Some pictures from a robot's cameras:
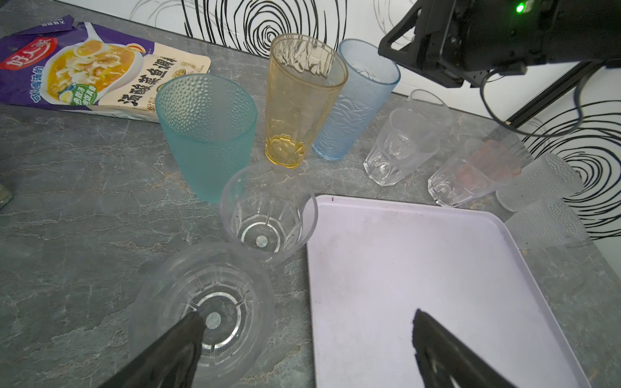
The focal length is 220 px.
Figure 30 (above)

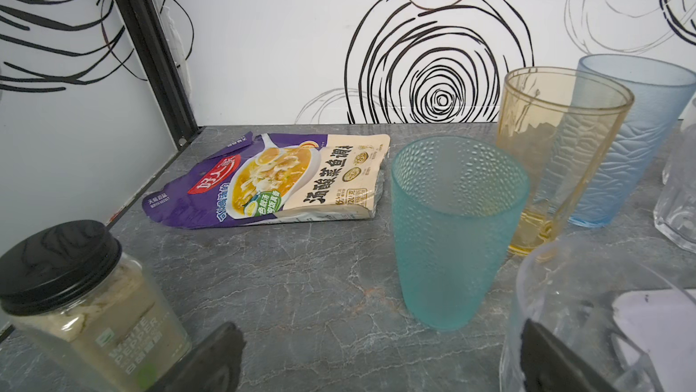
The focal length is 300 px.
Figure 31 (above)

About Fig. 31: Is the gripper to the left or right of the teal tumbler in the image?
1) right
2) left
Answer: 2
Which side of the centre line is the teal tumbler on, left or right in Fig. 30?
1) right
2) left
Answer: 2
